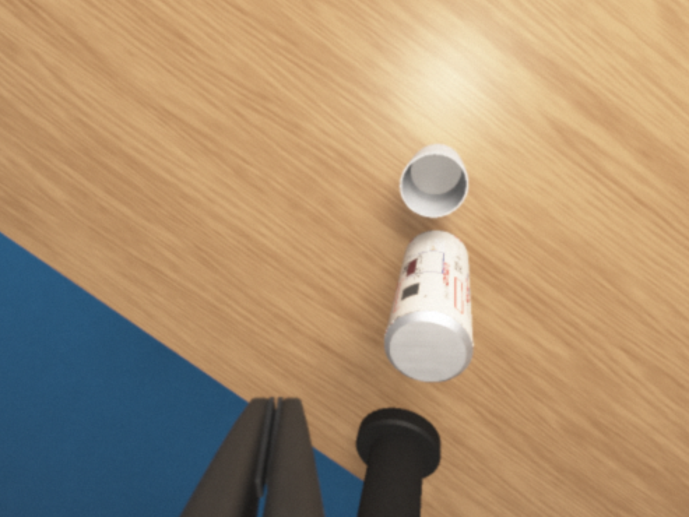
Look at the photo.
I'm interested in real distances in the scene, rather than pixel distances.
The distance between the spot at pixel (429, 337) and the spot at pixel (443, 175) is 145 mm.
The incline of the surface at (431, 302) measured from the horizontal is 90 degrees.
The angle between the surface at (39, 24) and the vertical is 90 degrees.
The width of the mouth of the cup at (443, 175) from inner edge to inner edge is 45 mm.
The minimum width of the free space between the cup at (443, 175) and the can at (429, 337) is 26 mm.
